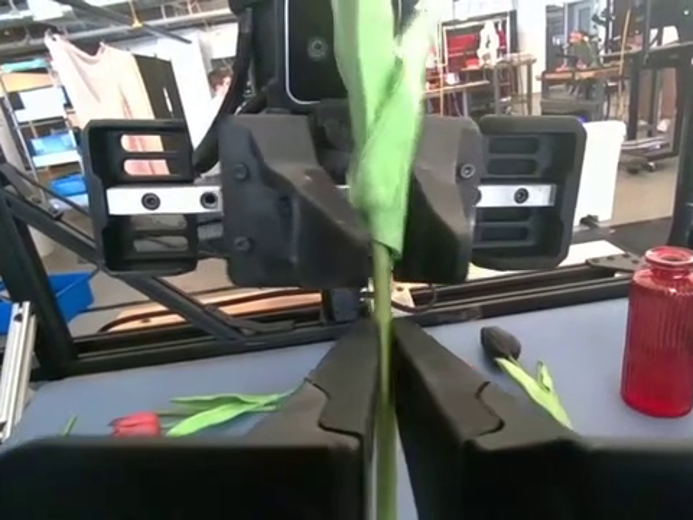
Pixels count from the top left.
Point (244, 159) appears at a camera distance of sixteen centimetres.
Point (3, 380) and point (184, 55) are four hundred thirty-six centimetres apart.
distance from point (643, 283) to point (243, 416) is roughly thirty-six centimetres
Point (337, 370) has a depth from the camera of eight centimetres.
Going straight from point (337, 370) to point (244, 159) covers ten centimetres.
